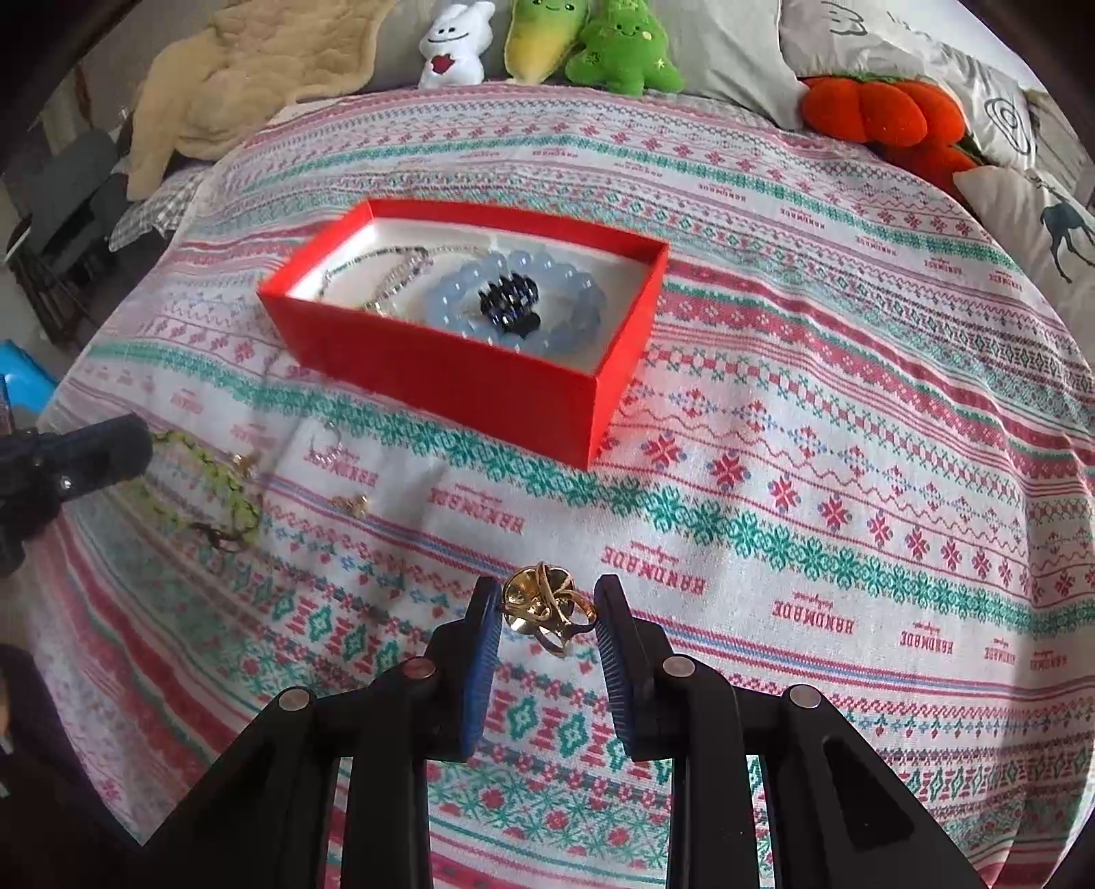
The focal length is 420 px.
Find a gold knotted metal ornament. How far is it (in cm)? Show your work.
Pixel: (541, 603)
Edges: (520, 633), (574, 582)
Apparent size = √((574 - 520)² + (633 - 582)²) = 74 px
Real size ≈ 2.1 cm
Distance = focal length × real size / apparent size = 420 × 2.1 / 74 = 11.9 cm
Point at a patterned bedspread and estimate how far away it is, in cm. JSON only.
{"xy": [842, 476], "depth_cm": 16.3}
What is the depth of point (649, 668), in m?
0.080
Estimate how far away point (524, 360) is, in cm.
12.8
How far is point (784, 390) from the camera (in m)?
0.178
